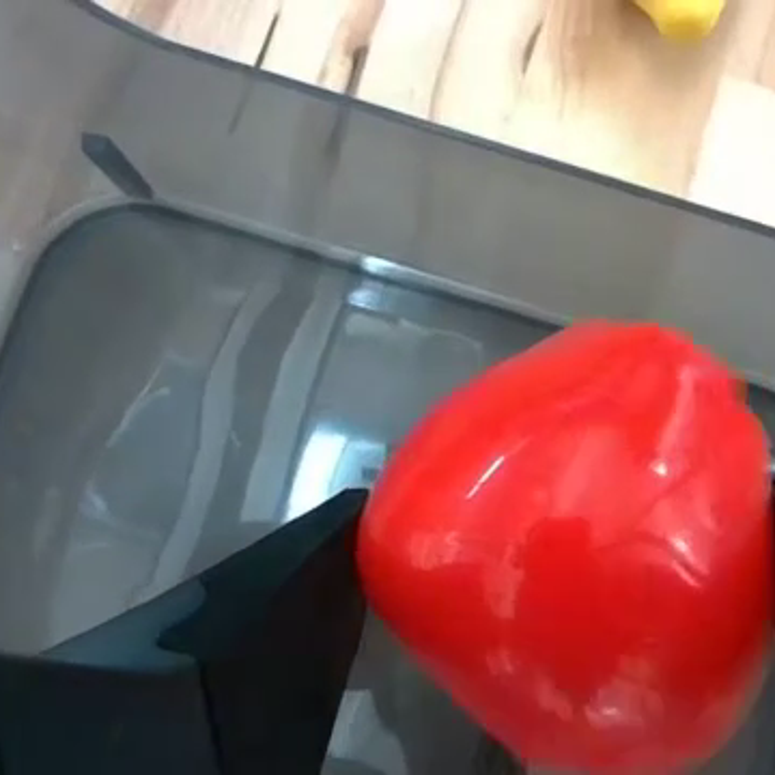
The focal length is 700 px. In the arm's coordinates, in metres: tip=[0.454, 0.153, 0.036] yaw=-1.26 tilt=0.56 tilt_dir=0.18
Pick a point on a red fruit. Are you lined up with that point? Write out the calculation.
Red fruit: at (565, 539)
Where the gripper would land: (558, 515)
Offset right in the image ~ -0.005 m
Offset up in the image ~ -0.004 m
Image right, in the arm's axes = (cos(yaw), sin(yaw)) = (cos(-1.26), sin(-1.26)) = (0.306, -0.952)
Image up, in the arm's axes = (-sin(yaw), cos(yaw)) = (0.952, 0.306)
Move = offset right * image right + offset up * image up = -0.005 * (0.306, -0.952) + (-0.004) * (0.952, 0.306) = (-0.005, 0.004) m
Goal = tip + move = (0.454, 0.153) + (-0.005, 0.004) = (0.449, 0.157) m
Length of the move = sqrt((-0.005)**2 + 0.004**2) = 0.006 m
Lined up (within 0.02 m)? 0.006 < 0.02, so yes
